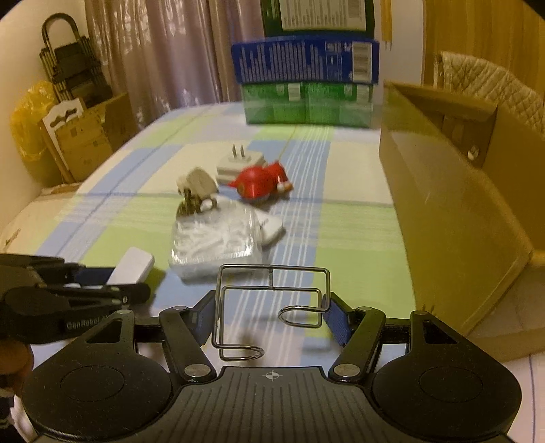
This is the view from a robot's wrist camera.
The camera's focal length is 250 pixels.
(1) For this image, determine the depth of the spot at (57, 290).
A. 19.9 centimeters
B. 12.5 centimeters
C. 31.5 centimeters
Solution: B
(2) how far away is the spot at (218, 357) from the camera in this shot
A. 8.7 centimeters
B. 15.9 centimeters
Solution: B
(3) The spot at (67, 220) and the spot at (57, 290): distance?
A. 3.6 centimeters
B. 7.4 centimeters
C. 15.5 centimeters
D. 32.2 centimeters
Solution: D
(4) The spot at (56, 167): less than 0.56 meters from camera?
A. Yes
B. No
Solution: B
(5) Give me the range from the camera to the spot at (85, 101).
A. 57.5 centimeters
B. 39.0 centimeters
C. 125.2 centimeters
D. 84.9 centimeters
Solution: C
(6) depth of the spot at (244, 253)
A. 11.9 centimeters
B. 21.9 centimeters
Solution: B
